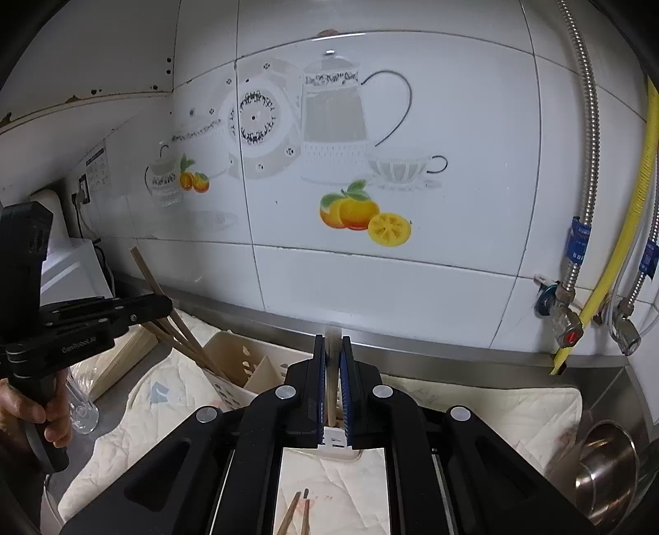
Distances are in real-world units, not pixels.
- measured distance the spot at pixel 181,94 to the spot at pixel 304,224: 27 cm
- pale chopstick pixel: 332,371
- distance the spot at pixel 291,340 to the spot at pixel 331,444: 15 cm
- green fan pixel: no green fan in this image
